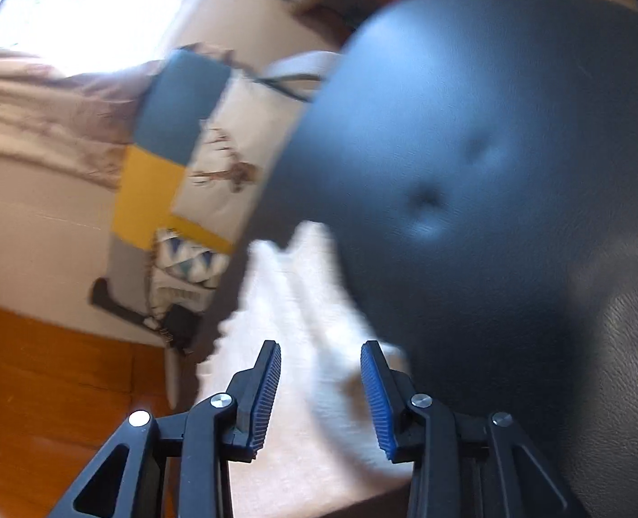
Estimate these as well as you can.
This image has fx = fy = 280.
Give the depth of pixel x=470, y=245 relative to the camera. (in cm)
Around 12.6 centimeters
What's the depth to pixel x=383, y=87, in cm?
Around 21.9 centimeters
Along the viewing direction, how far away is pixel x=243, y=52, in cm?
Around 86.8 centimeters
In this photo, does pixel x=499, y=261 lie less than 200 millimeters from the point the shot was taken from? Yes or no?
Yes
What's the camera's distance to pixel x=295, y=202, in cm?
Around 30.3 centimeters
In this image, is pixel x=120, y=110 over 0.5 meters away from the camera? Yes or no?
Yes
